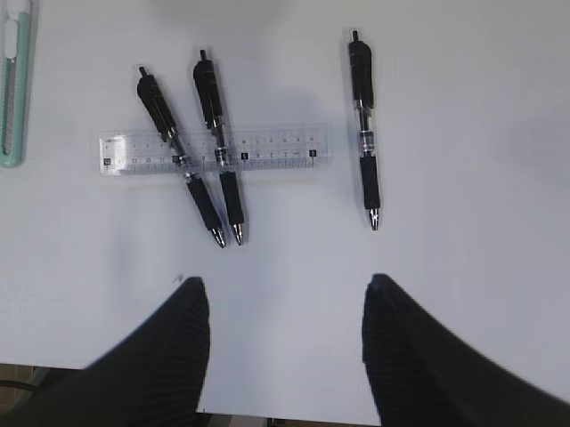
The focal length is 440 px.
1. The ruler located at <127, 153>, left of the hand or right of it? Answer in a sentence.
In the photo, the ruler located at <127, 153> is found to the left of the gripper.
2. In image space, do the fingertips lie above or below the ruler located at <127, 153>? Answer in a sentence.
In the camera image, the fingertips are below the ruler located at <127, 153>.
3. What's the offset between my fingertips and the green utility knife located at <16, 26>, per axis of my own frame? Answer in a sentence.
Relative to the gripper's fingertips, the green utility knife located at <16, 26> is positioned 19.2 cm to the left, 5.4 cm up and 25.4 cm forward.
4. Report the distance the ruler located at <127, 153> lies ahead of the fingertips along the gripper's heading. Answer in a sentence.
Looking down the gripper's axis, the fingertips are behind the ruler located at <127, 153> by 21.4 cm.
